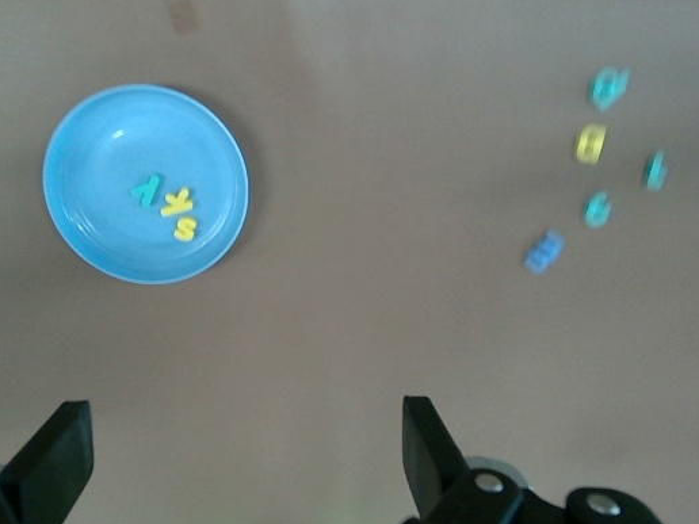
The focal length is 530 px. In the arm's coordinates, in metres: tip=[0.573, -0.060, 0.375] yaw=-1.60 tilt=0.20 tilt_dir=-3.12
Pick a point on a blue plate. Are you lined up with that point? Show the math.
Blue plate: at (145, 169)
Going straight down, the gripper lands at: (268, 162)
Gap right in the picture ≈ -0.121 m
Gap up in the picture ≈ -0.004 m
Picture right, in the arm's axes = (cos(yaw), sin(yaw)) = (cos(-1.60), sin(-1.60)) = (-0.029, -1.000)
Picture up, in the arm's axes = (-sin(yaw), cos(yaw)) = (1.000, -0.029)
Move = gap right × picture right + gap up × picture up = -0.121 × (-0.029, -1.000) + (-0.004) × (1.000, -0.029) = (0.000, 0.121) m
New position = tip + move = (0.573, -0.060) + (0.000, 0.121) = (0.573, 0.061) m
Distance to move = √(0.000² + 0.121²) = 0.121 m
Lined up (within 0.02 m)? 0.121 ≥ 0.02, so no
